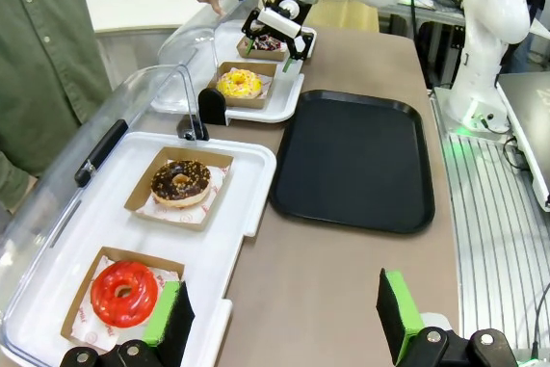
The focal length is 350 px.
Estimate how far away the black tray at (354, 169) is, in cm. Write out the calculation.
Actual span: about 26.7 cm
Opposite edges: (281, 148), (430, 173)
Span in the image = sqrt((430 - 281)^2 + (173 - 148)^2) = 151 px
Distance from the camera = focal length * actual span / span in the image = 350 * 26.7 / 151 = 61.9 cm
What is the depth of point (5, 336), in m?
0.226
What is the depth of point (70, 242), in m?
0.490
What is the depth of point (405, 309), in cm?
11.1
